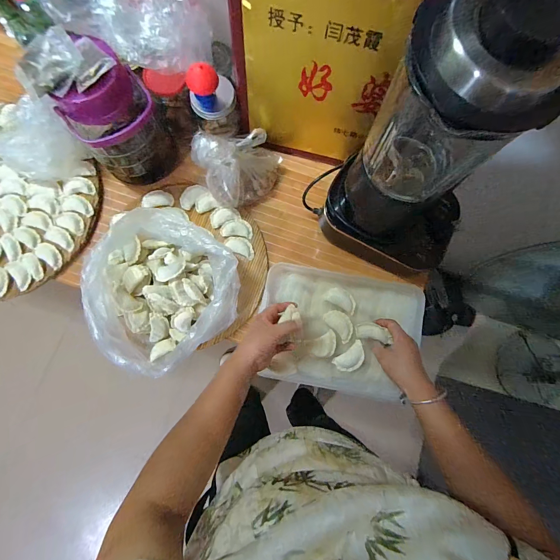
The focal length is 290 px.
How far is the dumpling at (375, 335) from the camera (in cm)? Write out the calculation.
Endpoints: (355, 329), (391, 337)
Actual size ≈ 7.1 cm
Size in pixels = √((391 − 355)² + (337 − 329)²) = 37 px
Distance from the camera = focal length × actual size / size in pixels = 290 × 7.1 / 37 = 55.6 cm
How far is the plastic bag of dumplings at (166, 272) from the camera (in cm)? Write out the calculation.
Endpoints: (156, 208), (156, 377)
Actual size ≈ 32.2 cm
Size in pixels = 377 − 208 = 169 px
Distance from the camera = focal length × actual size / size in pixels = 290 × 32.2 / 169 = 55.3 cm
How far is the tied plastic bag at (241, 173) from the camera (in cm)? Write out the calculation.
Endpoints: (191, 158), (281, 159)
Actual size ≈ 18.5 cm
Size in pixels = √((281 − 191)² + (159 − 158)²) = 90 px
Distance from the camera = focal length × actual size / size in pixels = 290 × 18.5 / 90 = 59.6 cm
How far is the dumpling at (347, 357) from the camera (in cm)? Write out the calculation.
Endpoints: (336, 367), (363, 344)
Actual size ≈ 6.7 cm
Size in pixels = √((363 − 336)² + (367 − 344)²) = 35 px
Distance from the camera = focal length × actual size / size in pixels = 290 × 6.7 / 35 = 55.5 cm
